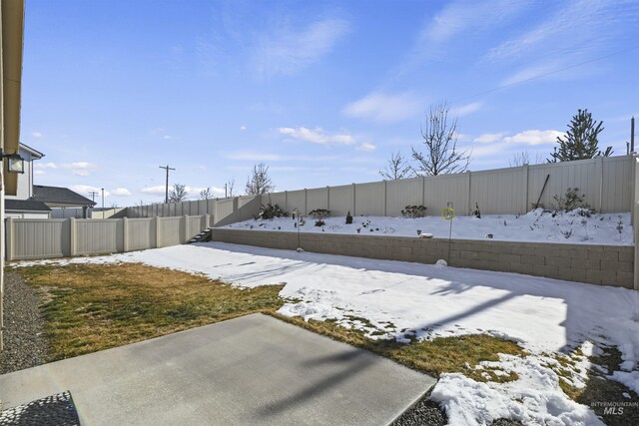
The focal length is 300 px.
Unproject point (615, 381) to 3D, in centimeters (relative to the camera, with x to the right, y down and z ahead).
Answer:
(277, 158, 285)

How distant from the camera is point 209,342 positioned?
11.6 feet

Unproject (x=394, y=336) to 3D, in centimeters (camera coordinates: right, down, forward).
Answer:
(92, 151, 371)

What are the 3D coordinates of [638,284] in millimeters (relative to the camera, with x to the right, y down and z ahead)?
(5975, 1347, 5695)

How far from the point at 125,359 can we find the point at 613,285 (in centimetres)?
834

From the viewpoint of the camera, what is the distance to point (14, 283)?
7.21 metres

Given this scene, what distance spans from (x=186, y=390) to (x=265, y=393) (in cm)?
68

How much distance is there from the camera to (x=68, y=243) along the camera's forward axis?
12.3 m

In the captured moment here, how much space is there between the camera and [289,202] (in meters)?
17.4

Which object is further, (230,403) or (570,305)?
(570,305)

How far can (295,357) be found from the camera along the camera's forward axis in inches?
125

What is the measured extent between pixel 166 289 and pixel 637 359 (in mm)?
7489

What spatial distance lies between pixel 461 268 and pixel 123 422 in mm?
7821

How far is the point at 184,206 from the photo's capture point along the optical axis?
24.1m

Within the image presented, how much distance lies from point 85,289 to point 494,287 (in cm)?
870

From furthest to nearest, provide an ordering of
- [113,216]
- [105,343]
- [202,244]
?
[113,216] > [202,244] > [105,343]

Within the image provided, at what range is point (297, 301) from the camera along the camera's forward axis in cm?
532

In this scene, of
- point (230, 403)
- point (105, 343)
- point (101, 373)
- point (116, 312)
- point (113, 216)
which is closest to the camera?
point (230, 403)

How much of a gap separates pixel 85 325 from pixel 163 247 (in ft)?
37.6

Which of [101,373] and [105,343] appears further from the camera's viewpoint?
[105,343]

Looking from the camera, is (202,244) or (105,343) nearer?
(105,343)

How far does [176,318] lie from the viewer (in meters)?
4.51

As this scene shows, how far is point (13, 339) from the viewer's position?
12.2 feet
